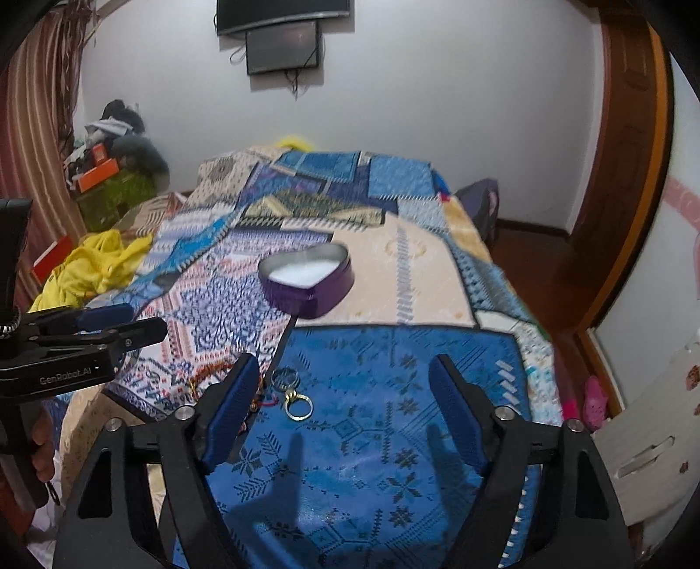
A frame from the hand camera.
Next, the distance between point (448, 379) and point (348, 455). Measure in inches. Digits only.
3.4

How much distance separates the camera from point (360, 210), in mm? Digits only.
442

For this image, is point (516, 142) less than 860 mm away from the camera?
no

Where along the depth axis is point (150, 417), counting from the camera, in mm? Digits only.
149

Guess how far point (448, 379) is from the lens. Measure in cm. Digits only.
9.3

